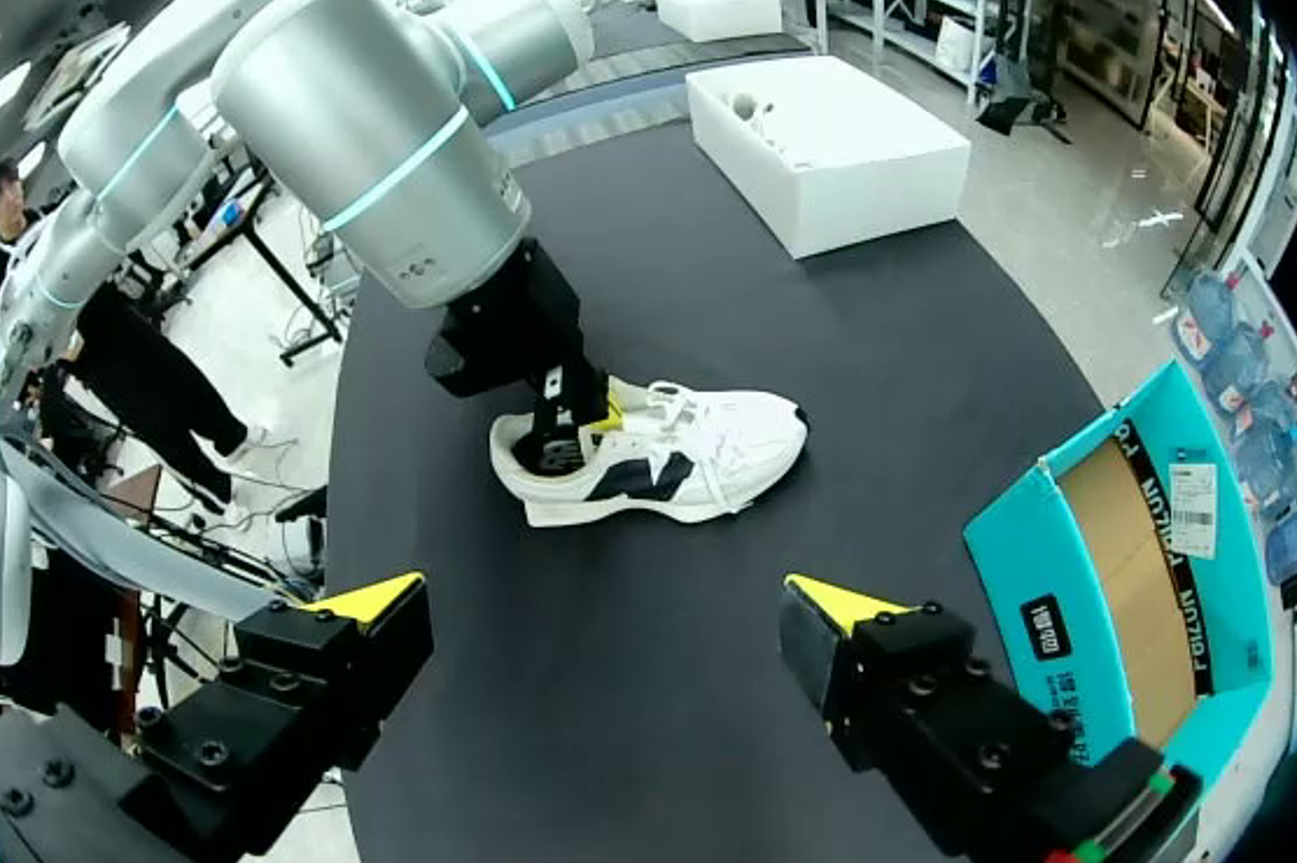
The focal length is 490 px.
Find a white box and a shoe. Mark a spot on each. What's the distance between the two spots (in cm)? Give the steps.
White box: pixel (843, 164), depth ≈ 47.5 cm
Shoe: pixel (693, 455), depth ≈ 40.6 cm
Offset in the image plane ≈ 38.3 cm
Depth offset = 47.5 − 40.6 = 6.9 cm
Distance = √(offset in the image plane² + depth offset²) = √(38.3² + 6.9²) = 38.9 cm
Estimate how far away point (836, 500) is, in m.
0.425
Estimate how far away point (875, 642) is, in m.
0.068
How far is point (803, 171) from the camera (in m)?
0.479
